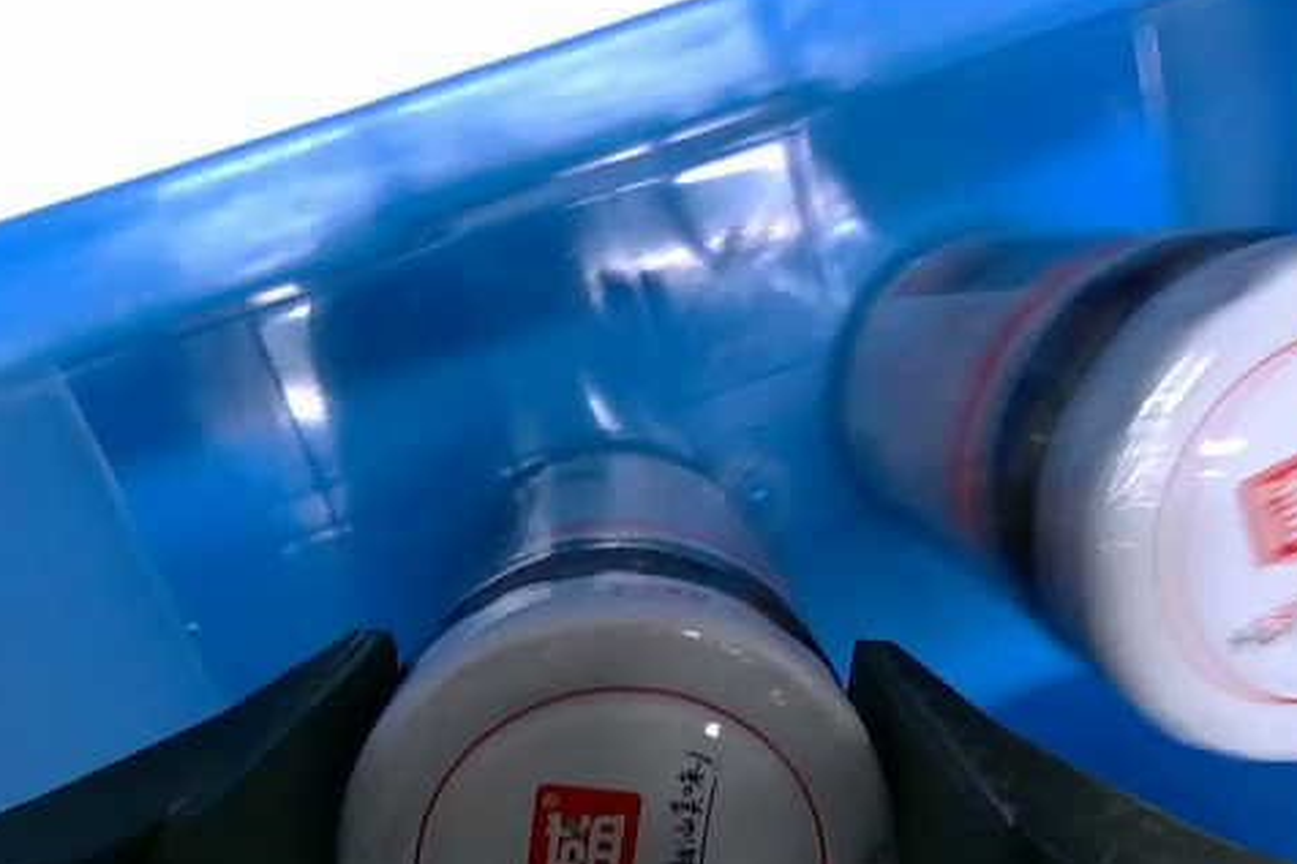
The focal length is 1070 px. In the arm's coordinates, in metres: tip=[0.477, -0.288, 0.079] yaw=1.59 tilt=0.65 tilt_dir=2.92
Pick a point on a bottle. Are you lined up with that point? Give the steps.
Bottle: pixel (617, 843)
Going straight down, the gripper lands at: (622, 662)
Offset right in the image ≈ -0.006 m
Offset up in the image ≈ -0.002 m
Image right, in the arm's axes = (cos(yaw), sin(yaw)) = (cos(1.59), sin(1.59)) = (-0.019, 1.000)
Image up, in the arm's axes = (-sin(yaw), cos(yaw)) = (-1.000, -0.019)
Move = offset right × image right + offset up × image up = -0.006 × (-0.019, 1.000) + (-0.002) × (-1.000, -0.019) = (0.002, -0.006) m
Goal = tip + move = (0.477, -0.288) + (0.002, -0.006) = (0.479, -0.294) m
Distance to move = √(0.002² + (-0.006)²) = 0.006 m
Lined up (within 0.02 m)? 0.006 < 0.02, so yes
